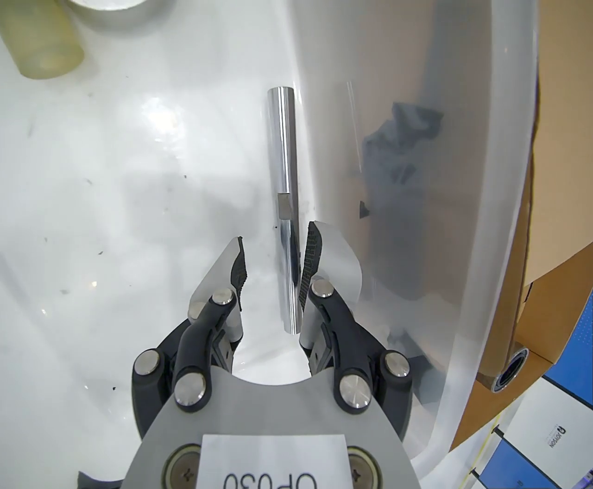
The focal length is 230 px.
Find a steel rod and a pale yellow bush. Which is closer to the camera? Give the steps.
Steel rod: at (282, 176), depth ~ 12.9 cm
Pale yellow bush: at (41, 51), depth ~ 8.0 cm
Compare the depths: 8.0 < 12.9
Answer: pale yellow bush
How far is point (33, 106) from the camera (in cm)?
9.4
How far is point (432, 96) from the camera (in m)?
0.064
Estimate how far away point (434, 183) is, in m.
0.071
